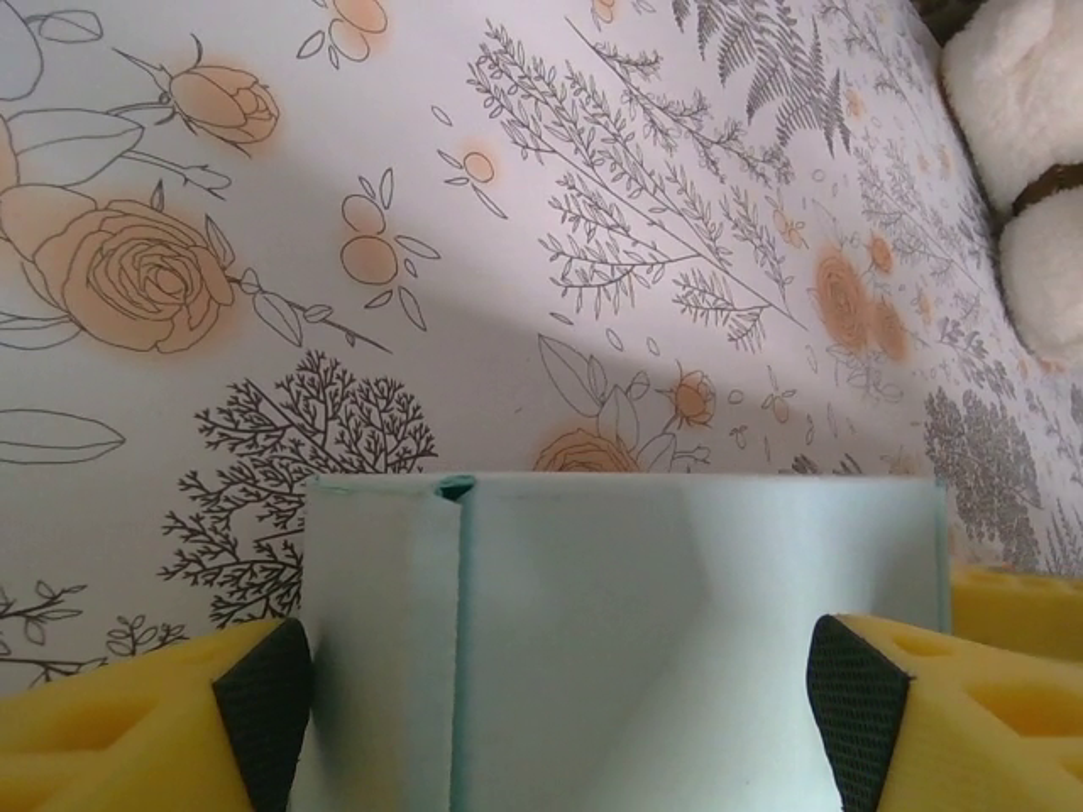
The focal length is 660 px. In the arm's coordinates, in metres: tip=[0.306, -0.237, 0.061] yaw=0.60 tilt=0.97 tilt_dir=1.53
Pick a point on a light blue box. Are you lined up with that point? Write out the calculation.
Light blue box: pixel (538, 641)
Where the gripper would land if it went straight down: (559, 648)
Error right in the image ≈ -0.004 m
Error up in the image ≈ 0.001 m
Image right, in the arm's axes = (cos(yaw), sin(yaw)) = (cos(0.60), sin(0.60)) = (0.825, 0.565)
Image up, in the arm's axes = (-sin(yaw), cos(yaw)) = (-0.565, 0.825)
Move = error right × image right + error up × image up = -0.004 × (0.825, 0.565) + 0.001 × (-0.565, 0.825) = (-0.004, -0.001) m
Target = tip + move = (0.306, -0.237) + (-0.004, -0.001) = (0.302, -0.238) m
Length of the move = √((-0.004)² + (-0.001)²) = 0.004 m
Lined up (within 0.02 m)? 0.004 < 0.02, so yes
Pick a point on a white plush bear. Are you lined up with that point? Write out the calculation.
White plush bear: pixel (1012, 66)
Where the gripper would land if it went straight down: (559, 648)
Error right in the image ≈ 0.337 m
Error up in the image ≈ 0.291 m
Image right, in the arm's axes = (cos(yaw), sin(yaw)) = (cos(0.60), sin(0.60)) = (0.825, 0.565)
Image up, in the arm's axes = (-sin(yaw), cos(yaw)) = (-0.565, 0.825)
Move = error right × image right + error up × image up = 0.337 × (0.825, 0.565) + 0.291 × (-0.565, 0.825) = (0.114, 0.430) m
Target = tip + move = (0.306, -0.237) + (0.114, 0.430) = (0.420, 0.193) m
Length of the move = √(0.114² + 0.430²) = 0.445 m
Lined up (within 0.02 m)? 0.445 ≥ 0.02, so no
